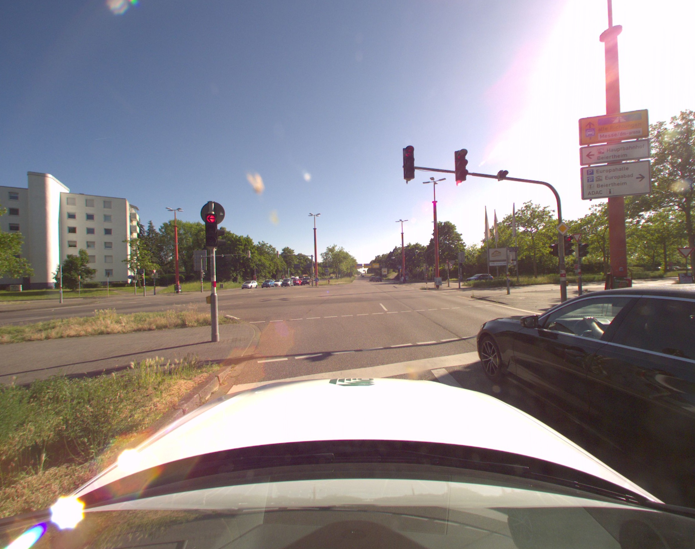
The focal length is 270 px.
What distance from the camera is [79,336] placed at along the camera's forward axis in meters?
8.12

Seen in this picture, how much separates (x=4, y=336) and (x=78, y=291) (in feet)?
160

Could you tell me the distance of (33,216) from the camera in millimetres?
47381

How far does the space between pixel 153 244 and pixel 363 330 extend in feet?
305

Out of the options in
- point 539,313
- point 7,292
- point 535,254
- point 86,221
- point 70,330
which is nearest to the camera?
point 539,313

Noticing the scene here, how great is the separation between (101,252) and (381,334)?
69810 millimetres

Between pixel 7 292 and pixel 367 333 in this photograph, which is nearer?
pixel 367 333

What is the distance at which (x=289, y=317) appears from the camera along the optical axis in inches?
433

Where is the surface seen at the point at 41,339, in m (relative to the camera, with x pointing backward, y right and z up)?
(-7.91, -8.91, -1.88)

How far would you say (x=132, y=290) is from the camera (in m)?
47.4

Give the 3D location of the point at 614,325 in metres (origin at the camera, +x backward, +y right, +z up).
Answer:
(-2.19, 2.15, -0.41)

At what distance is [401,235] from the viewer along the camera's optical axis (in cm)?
5489

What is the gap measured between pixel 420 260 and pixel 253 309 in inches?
2550

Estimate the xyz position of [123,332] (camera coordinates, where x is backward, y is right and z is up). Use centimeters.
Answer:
(-853, -704, -181)

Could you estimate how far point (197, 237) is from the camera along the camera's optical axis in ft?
256

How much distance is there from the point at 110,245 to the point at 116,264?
3.98 metres

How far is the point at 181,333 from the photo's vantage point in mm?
7952

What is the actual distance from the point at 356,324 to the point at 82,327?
8729 mm

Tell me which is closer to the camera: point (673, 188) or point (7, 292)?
point (673, 188)

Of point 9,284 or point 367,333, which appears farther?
point 9,284

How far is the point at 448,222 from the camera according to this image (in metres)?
66.7

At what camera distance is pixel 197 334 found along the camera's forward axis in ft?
25.9

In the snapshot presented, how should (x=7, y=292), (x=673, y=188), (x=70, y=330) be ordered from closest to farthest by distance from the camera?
(x=70, y=330) < (x=673, y=188) < (x=7, y=292)
